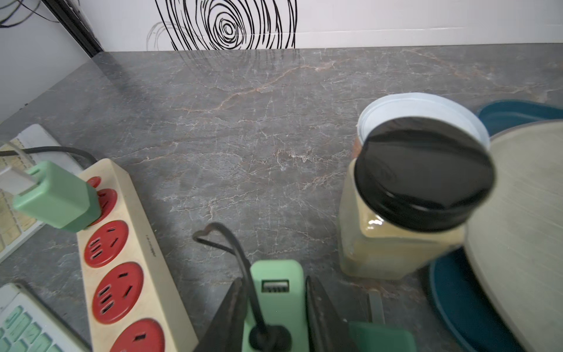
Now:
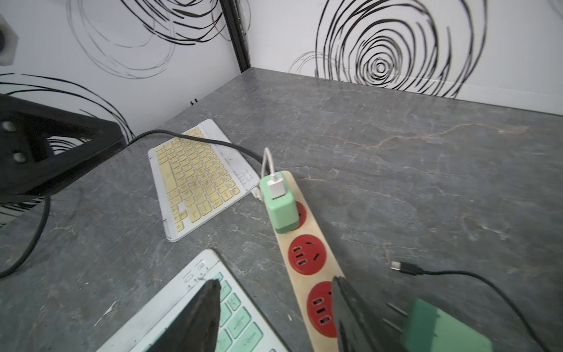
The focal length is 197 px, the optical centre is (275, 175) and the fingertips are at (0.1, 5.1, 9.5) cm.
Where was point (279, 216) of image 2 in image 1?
[40, 213]
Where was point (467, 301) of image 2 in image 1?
[270, 226]
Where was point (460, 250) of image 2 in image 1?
[272, 183]
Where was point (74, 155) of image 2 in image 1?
out of view
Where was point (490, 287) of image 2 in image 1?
[289, 207]
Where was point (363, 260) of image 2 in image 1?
[188, 225]
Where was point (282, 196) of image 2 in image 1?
[33, 189]
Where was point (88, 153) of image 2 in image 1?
out of view
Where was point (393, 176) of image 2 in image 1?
[227, 133]
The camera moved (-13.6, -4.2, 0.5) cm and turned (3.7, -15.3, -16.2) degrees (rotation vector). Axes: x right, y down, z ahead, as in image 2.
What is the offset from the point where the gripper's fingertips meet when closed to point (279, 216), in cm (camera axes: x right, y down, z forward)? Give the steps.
Match in image 1: (40, 213)
Lens distortion: small
Corrected for the turn = (40, 213) rotated by (-3.7, 15.3, 16.2) degrees = (135, 170)
Shift in x = 135 - 279 = -144 px
Pixels from centre = 135 - 275 = -140 px
Depth = (focal length × move right - pixels from centre × move ahead) / shift = (197 × (-13.6) - (-140) × 0.5) / (-144) = (-2679.2 - (-70)) / (-144) = -2609.2 / (-144) = 18.1 cm
Right of the camera ≈ 0.4 cm
Down from the camera ≈ 3.5 cm
Offset = (right, down, depth) - fingertips = (0.4, 3.5, 18.1) - (0.1, 5.1, 9.5) = (0.3, -1.6, 8.6) cm
Between the fingers? no
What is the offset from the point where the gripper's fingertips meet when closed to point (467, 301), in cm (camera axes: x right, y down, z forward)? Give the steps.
Match in image 1: (270, 226)
Lens distortion: small
Corrected for the turn = (270, 226) rotated by (-3.7, 15.3, 16.2) degrees = (307, 245)
Shift in x = 307 - 467 = -160 px
Pixels from centre = 307 - 275 = 32 px
Depth = (focal length × move right - pixels from centre × move ahead) / shift = (197 × (-13.6) - 32 × 0.5) / (-160) = (-2679.2 - 16) / (-160) = -2695.2 / (-160) = 16.8 cm
Right of the camera ≈ 16.4 cm
Down from the camera ≈ 10.0 cm
Offset = (right, down, depth) - fingertips = (16.4, 10.0, 16.8) - (0.1, 5.1, 9.5) = (16.3, 4.9, 7.3) cm
Between the fingers? no
